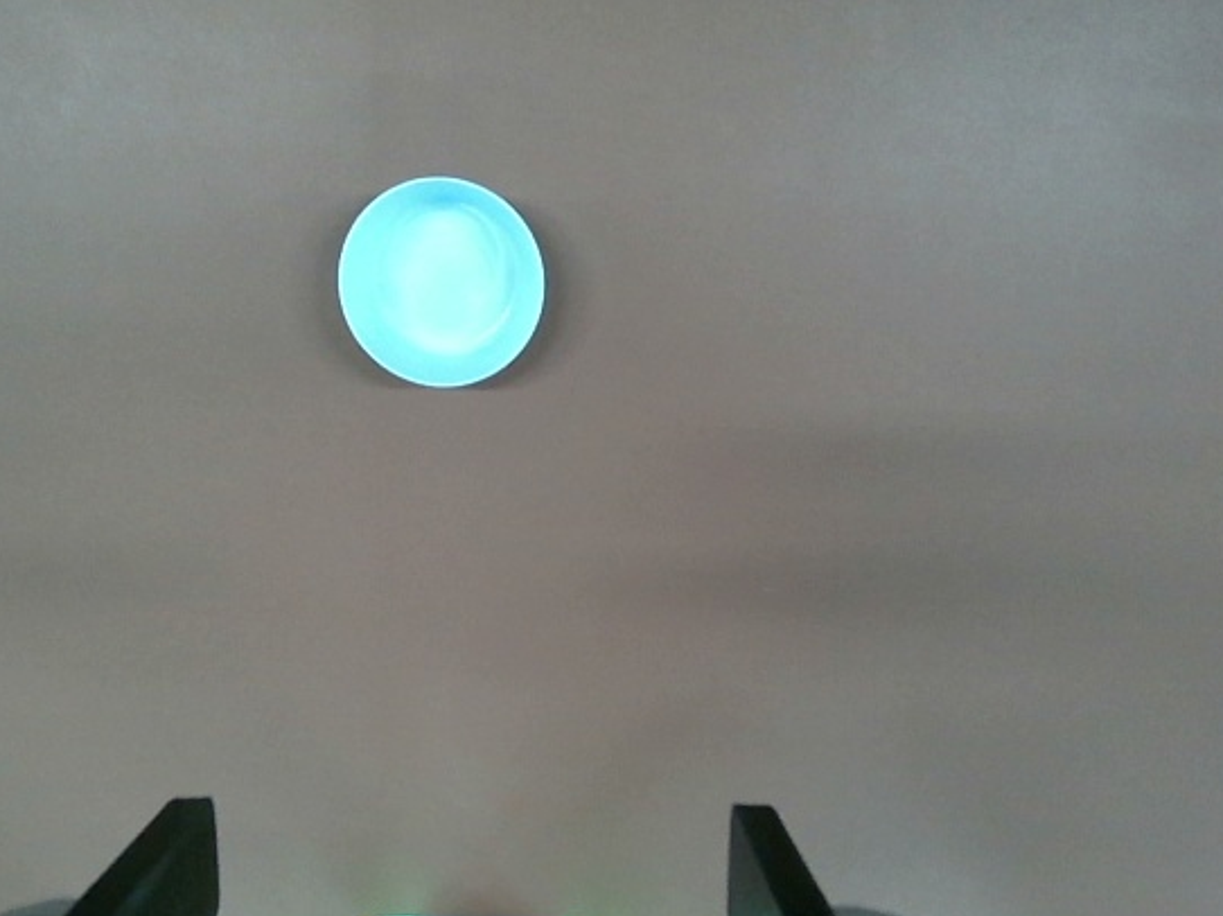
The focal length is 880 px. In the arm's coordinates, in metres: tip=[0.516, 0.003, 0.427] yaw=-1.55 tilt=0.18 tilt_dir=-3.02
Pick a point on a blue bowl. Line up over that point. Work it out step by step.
Blue bowl: at (443, 283)
Spot straight below the gripper: (502, 405)
Gap right in the picture ≈ -0.035 m
Gap up in the picture ≈ 0.079 m
Picture right, in the arm's axes = (cos(yaw), sin(yaw)) = (cos(-1.55), sin(-1.55)) = (0.021, -1.000)
Picture up, in the arm's axes = (-sin(yaw), cos(yaw)) = (1.000, 0.021)
Move = gap right × picture right + gap up × picture up = -0.035 × (0.021, -1.000) + 0.079 × (1.000, 0.021) = (0.078, 0.037) m
Goal = tip + move = (0.516, 0.003) + (0.078, 0.037) = (0.594, 0.040) m
Length of the move = √(0.078² + 0.037²) = 0.086 m
Lined up to begin with (within 0.02 m)? 0.086 ≥ 0.02, so no
